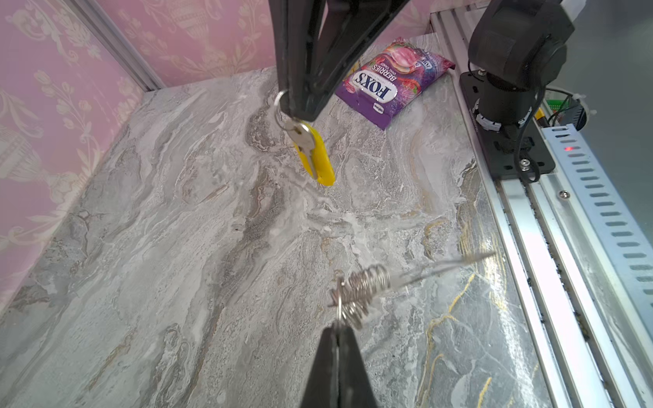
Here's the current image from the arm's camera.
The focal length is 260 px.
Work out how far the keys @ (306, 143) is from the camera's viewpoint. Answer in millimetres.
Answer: 129
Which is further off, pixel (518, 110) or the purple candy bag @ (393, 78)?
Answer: purple candy bag @ (393, 78)
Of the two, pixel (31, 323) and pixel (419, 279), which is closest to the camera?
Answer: pixel (419, 279)
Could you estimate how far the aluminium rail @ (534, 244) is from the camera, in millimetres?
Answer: 276
